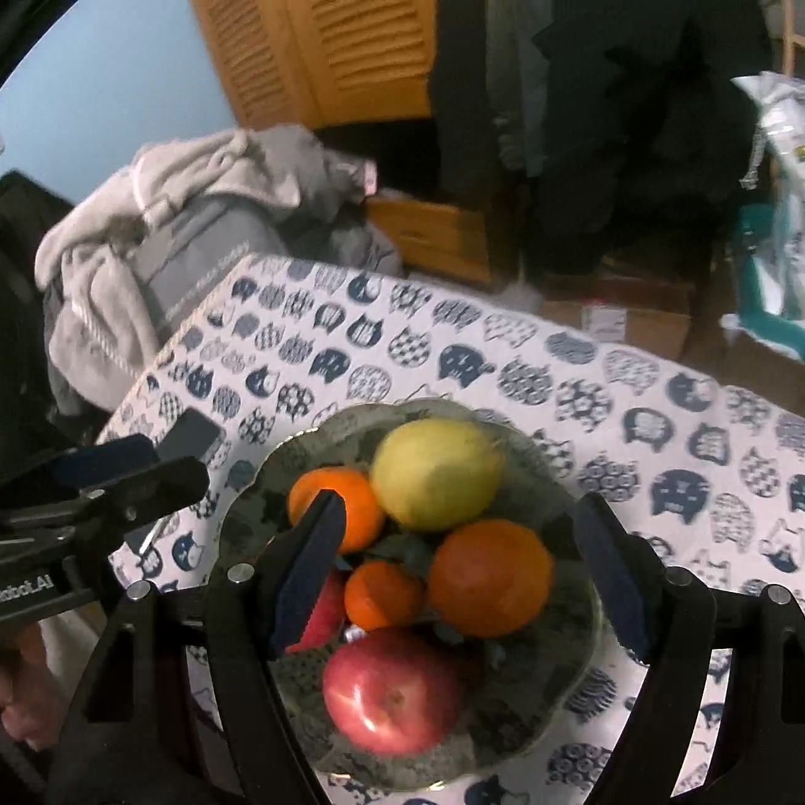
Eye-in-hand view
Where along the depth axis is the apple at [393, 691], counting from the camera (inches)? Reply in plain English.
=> From the viewpoint of this photo, the apple at [393, 691] is 5.6 inches away.
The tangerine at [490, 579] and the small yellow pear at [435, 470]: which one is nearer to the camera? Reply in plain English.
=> Of the tangerine at [490, 579] and the small yellow pear at [435, 470], the lower depth value goes to the tangerine.
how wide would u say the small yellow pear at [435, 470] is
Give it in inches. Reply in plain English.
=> To fit around the small yellow pear at [435, 470], the fingers should spread 3.0 inches.
